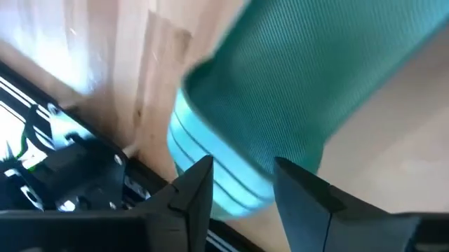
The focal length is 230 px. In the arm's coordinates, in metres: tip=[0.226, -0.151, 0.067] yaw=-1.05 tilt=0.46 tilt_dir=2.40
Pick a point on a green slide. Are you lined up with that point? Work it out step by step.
Green slide: at (295, 99)
Going straight down, the gripper lands at: (269, 132)
Offset right in the picture: about 0.010 m
Offset up in the picture: about 0.018 m
Picture right, in the arm's axes = (cos(yaw), sin(yaw)) = (cos(-1.05), sin(-1.05)) = (0.498, -0.867)
Picture up, in the arm's axes = (-sin(yaw), cos(yaw)) = (0.867, 0.498)
Move = offset right * picture right + offset up * picture up = 0.010 * (0.498, -0.867) + 0.018 * (0.867, 0.498) = (0.021, 0.000) m
Target = tip + move = (0.226, -0.151) + (0.021, 0.000) = (0.247, -0.151) m
Length of the move = sqrt(0.021^2 + 0.000^2) = 0.021 m
Lined up (within 0.02 m)? 0.021 >= 0.02, so no
